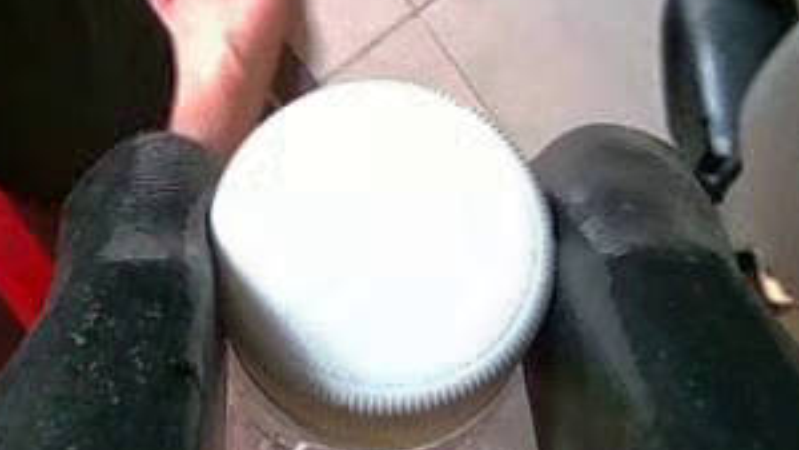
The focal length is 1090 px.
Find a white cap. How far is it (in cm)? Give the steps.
Pixel: (382, 230)
Edges: (254, 134), (499, 379)
Apparent span = √((499 − 254)² + (379 − 134)²) = 346 px
Actual span ≈ 2.8 cm
Depth = focal length × actual span ÷ apparent span = 1090 × 2.8 ÷ 346 = 8.8 cm
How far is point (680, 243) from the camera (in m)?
0.077
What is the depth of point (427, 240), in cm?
8.5
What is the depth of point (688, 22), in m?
0.598
